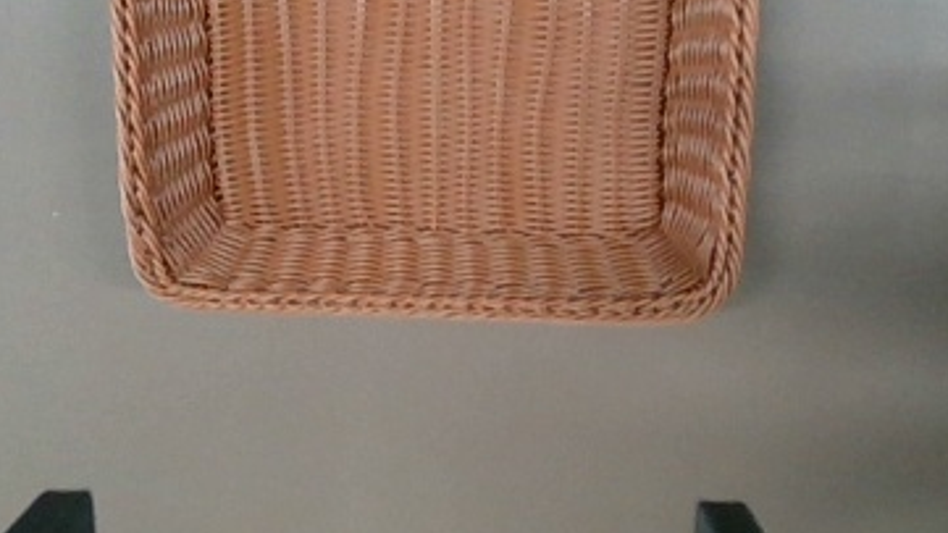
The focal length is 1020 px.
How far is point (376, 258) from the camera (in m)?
0.606
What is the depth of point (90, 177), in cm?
63.0
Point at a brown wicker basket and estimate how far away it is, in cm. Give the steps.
Location: (447, 93)
Edges: (116, 85), (751, 99)
Span in pixels = sqrt((751 - 116)^2 + (99 - 85)^2) = 635 px
Actual span: about 34.5 cm
Distance = focal length * actual span / span in pixels = 1020 * 34.5 / 635 = 55.4 cm
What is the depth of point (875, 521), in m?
0.658
